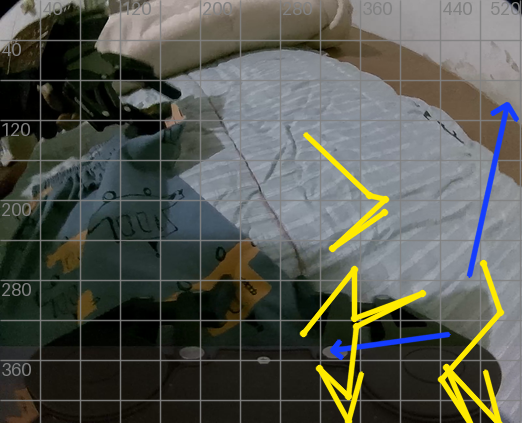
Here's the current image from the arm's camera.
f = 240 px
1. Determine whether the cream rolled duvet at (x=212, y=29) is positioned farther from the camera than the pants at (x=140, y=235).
Yes
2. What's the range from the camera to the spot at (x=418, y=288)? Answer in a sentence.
Measured from the camera, the spot at (x=418, y=288) is 5.5 inches away.
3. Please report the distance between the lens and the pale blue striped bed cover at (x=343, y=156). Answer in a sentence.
The depth at the pale blue striped bed cover at (x=343, y=156) is 8.9 inches.
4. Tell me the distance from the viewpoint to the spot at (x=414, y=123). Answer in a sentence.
The distance from the camera to the spot at (x=414, y=123) comes out to 10.3 inches.
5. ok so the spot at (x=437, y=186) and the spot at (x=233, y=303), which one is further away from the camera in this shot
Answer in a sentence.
Between the spot at (x=233, y=303) and the spot at (x=437, y=186), the one that lies farther from the camera is the spot at (x=437, y=186).
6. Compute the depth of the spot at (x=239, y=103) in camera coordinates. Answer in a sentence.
The depth of the spot at (x=239, y=103) is 12.2 inches.
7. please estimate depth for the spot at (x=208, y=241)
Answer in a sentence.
In camera coordinates, the spot at (x=208, y=241) has a depth of 6.8 inches.
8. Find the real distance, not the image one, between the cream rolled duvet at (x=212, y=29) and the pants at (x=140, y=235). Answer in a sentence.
The real-world distance between the cream rolled duvet at (x=212, y=29) and the pants at (x=140, y=235) is approximately 18.6 inches.
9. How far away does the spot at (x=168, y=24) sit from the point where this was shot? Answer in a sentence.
The spot at (x=168, y=24) appears at a camera distance of 13.4 inches.
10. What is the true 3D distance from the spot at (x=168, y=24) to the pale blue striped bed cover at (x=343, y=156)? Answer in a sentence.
The Euclidean distance from the spot at (x=168, y=24) to the pale blue striped bed cover at (x=343, y=156) measures 17.7 inches.
